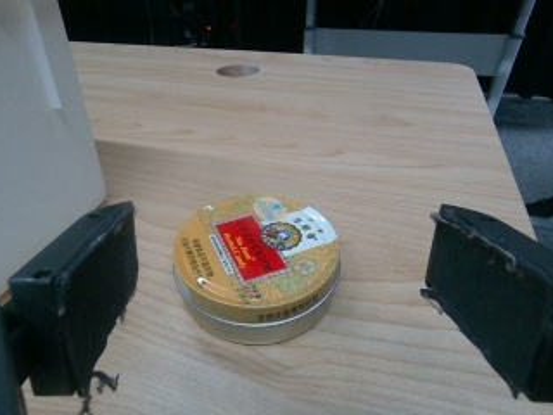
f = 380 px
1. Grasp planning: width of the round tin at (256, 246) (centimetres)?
6.5 cm.
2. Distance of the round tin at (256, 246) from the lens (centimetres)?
16.1 cm.
